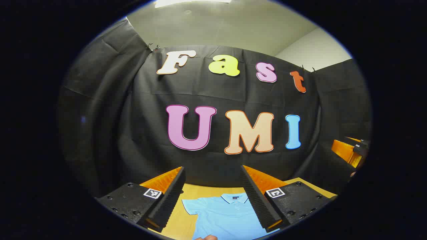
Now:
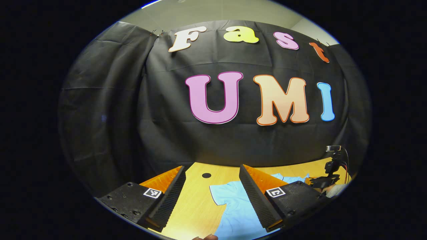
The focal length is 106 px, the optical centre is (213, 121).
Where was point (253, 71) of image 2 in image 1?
[226, 105]
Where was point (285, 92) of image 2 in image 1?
[252, 126]
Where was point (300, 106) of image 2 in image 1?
[265, 138]
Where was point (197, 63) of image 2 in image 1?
[179, 92]
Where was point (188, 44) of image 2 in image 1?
[175, 70]
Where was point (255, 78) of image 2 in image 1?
[227, 113]
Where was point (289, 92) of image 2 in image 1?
[256, 126]
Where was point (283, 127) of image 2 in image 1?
[248, 155]
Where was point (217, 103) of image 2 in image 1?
[191, 133]
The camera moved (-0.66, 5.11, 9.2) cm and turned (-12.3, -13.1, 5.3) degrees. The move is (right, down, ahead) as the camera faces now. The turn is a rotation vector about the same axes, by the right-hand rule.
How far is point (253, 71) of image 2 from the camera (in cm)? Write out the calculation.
Same point in image 1: (226, 105)
Lens distortion: too large to triangulate
Depth by eye ≈ 49.5 cm
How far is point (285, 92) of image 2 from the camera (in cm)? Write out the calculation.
Same point in image 1: (252, 126)
Lens distortion: too large to triangulate
Depth by eye ≈ 46.3 cm
